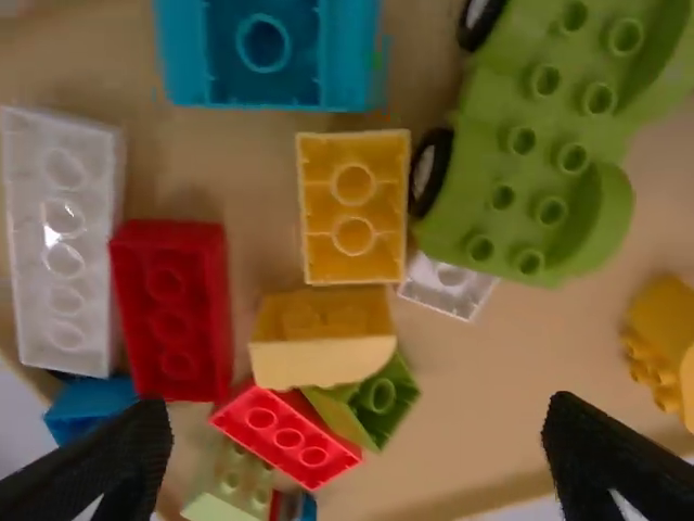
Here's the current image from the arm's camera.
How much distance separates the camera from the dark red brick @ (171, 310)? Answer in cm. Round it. 14
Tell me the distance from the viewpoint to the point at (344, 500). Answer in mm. 227
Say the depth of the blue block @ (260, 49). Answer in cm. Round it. 11
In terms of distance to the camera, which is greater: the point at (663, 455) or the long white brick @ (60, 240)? long white brick @ (60, 240)
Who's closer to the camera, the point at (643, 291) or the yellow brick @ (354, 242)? yellow brick @ (354, 242)
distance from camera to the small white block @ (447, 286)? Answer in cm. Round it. 16
